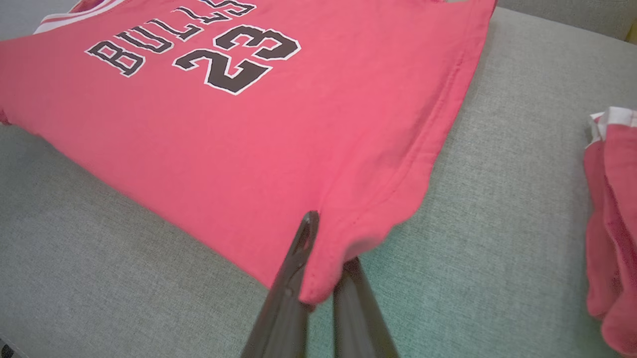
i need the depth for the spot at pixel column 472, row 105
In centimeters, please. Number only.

19

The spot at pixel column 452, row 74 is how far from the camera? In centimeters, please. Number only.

18

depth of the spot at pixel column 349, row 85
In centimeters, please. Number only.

18

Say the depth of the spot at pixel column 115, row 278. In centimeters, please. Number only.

16

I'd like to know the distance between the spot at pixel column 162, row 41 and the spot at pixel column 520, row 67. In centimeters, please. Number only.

32

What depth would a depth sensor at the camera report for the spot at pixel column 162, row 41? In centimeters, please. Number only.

21

